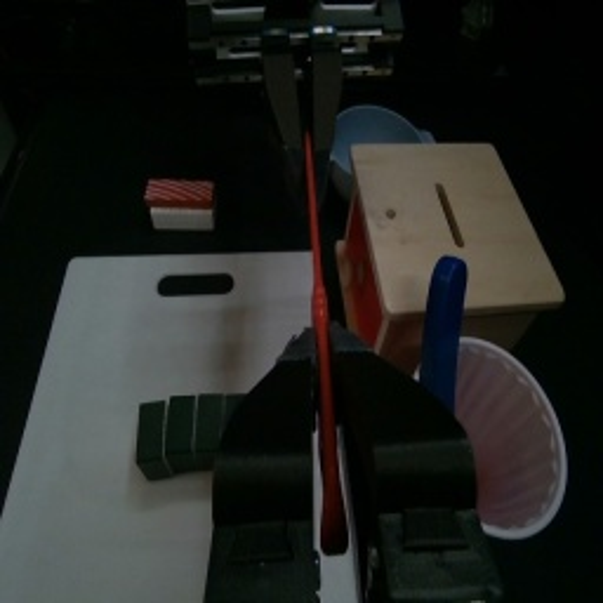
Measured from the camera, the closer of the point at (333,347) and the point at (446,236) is the point at (333,347).
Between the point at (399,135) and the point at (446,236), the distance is 237 millimeters.
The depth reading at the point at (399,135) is 493 millimeters.
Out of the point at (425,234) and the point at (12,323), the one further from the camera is the point at (12,323).
